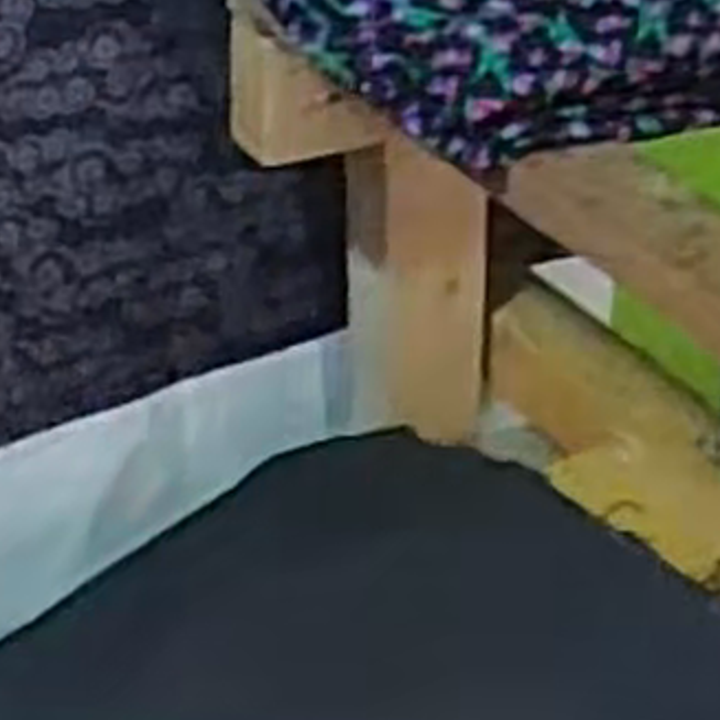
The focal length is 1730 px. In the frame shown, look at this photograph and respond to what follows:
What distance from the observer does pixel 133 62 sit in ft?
2.58

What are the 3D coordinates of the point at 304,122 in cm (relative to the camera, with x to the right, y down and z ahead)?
(-2.3, -9.9, 71.4)

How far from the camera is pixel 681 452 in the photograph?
2.597 ft

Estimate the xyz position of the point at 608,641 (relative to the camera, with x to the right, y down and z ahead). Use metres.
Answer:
(0.095, 0.108, 0.689)

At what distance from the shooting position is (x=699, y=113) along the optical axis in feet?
2.04

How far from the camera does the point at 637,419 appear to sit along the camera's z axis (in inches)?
32.19

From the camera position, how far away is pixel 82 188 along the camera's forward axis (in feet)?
2.63

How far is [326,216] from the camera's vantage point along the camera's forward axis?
0.89m

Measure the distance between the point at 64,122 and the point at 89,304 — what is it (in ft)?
0.32

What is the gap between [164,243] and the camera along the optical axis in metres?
0.84

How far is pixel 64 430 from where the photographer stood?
86.4 centimetres

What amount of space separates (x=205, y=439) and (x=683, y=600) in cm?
29.9

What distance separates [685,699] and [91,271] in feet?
1.11

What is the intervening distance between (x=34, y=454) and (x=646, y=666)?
330 mm

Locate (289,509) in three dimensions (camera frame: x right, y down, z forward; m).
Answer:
(-0.031, 0.065, 0.765)

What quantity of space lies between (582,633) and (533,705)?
3.7cm

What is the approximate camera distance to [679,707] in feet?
2.19

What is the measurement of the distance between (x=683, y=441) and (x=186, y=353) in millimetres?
252
